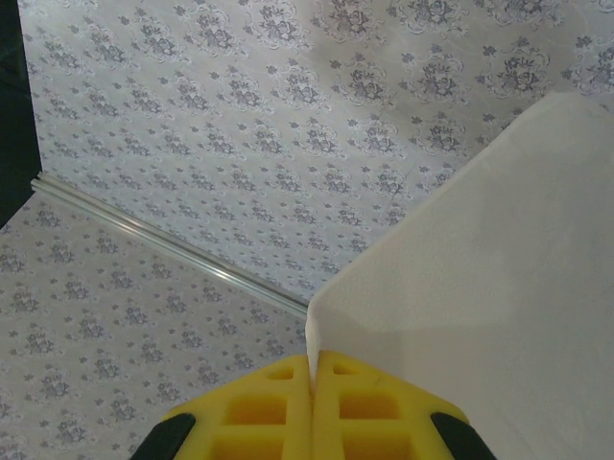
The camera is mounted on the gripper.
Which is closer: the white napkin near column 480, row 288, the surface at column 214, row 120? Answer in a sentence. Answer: The nearer one is the white napkin near column 480, row 288.
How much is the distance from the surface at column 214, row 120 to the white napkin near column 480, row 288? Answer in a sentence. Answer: I get 0.525 metres.
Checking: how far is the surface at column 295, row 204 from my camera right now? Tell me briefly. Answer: Approximately 0.694 metres.
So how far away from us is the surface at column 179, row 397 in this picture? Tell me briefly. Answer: Close to 0.776 metres.
